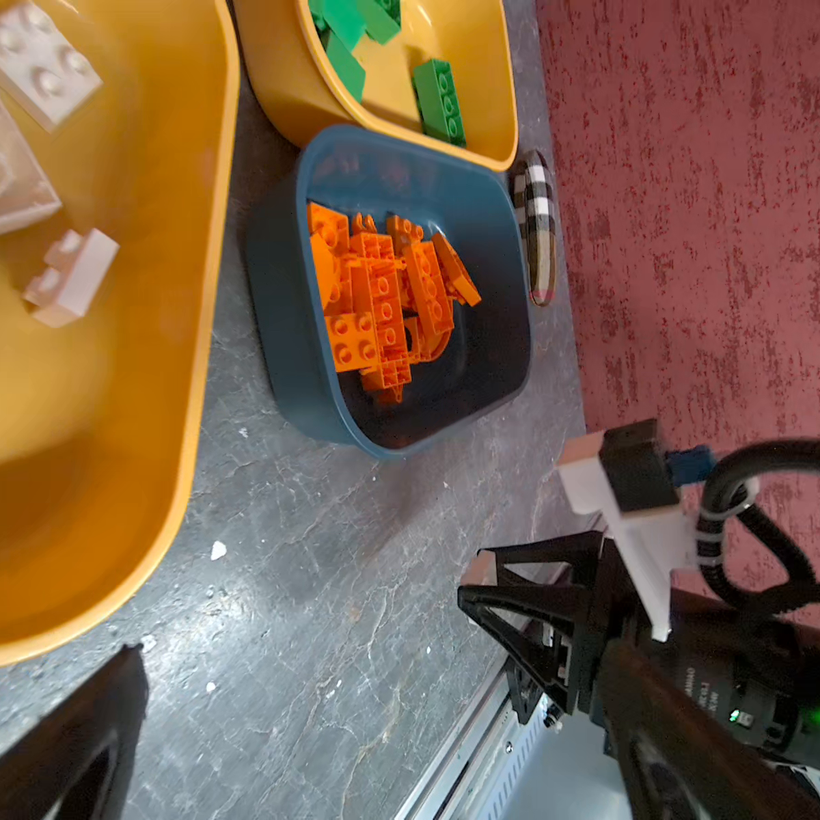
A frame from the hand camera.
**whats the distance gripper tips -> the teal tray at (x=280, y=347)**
0.175 meters.

